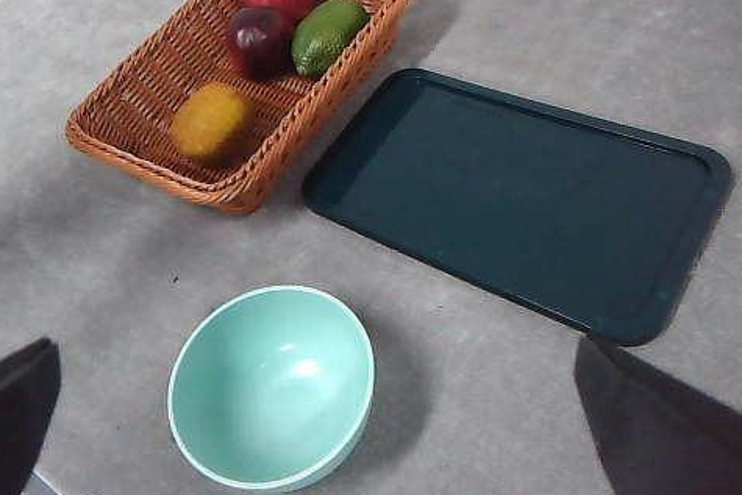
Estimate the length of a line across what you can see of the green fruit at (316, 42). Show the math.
Physical size ≈ 7.5 cm
Endpoints: (293, 66), (357, 2)
Size in the image = sqrt((357 - 293)^2 + (66 - 2)^2) = 91 px
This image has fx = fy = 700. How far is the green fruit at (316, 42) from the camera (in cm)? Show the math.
Depth = focal length * physical size / size in the image = 700 * 7.5 / 91 = 57.7 cm
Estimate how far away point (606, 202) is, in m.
0.47
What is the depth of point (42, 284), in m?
0.55
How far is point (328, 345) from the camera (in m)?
0.43
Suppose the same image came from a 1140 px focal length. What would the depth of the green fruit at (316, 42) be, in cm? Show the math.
Depth = focal length * physical size / size in the image = 1140 * 7.5 / 91 = 94.0 cm
